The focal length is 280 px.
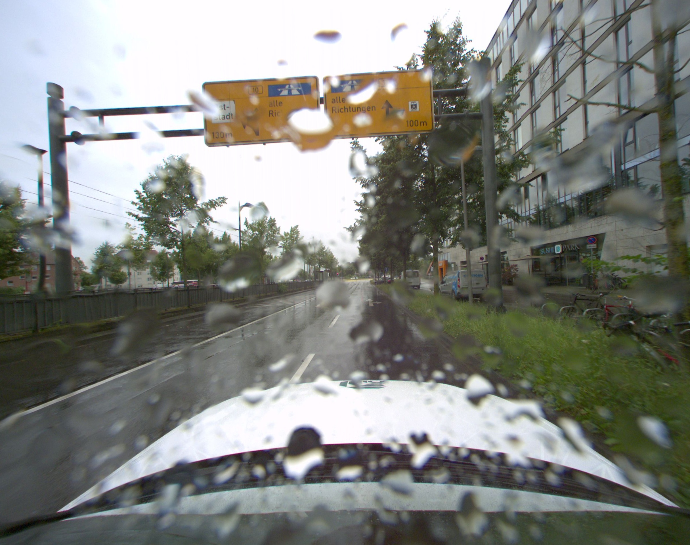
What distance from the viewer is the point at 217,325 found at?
49.6 ft

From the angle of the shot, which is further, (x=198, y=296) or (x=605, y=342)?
(x=198, y=296)

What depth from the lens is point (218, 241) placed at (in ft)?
209

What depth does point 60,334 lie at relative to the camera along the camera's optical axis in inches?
287

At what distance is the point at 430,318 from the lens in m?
8.60

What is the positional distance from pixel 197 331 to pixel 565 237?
87.1ft

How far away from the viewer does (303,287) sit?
36.4 metres

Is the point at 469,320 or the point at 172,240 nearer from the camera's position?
the point at 469,320

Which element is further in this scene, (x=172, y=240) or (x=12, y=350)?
(x=172, y=240)

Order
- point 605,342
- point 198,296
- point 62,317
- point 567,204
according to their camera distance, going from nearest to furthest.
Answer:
point 605,342 → point 62,317 → point 198,296 → point 567,204

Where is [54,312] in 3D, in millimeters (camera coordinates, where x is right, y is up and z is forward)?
(-7340, -1008, 7344)

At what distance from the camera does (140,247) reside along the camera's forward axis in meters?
24.4

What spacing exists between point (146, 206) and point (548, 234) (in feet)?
93.4

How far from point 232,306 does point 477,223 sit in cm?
1295

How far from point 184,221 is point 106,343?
6901 mm

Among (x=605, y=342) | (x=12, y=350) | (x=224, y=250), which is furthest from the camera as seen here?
(x=224, y=250)

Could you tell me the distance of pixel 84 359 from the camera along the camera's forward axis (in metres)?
8.09

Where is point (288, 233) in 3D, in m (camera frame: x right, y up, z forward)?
(-6.77, 4.61, 33.87)

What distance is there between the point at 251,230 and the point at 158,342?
42.4ft

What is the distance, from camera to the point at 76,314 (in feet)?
25.9

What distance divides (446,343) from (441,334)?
1.64 feet

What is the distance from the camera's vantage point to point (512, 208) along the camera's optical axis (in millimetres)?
13948

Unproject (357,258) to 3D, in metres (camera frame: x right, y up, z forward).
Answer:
(3.13, 3.17, 64.74)
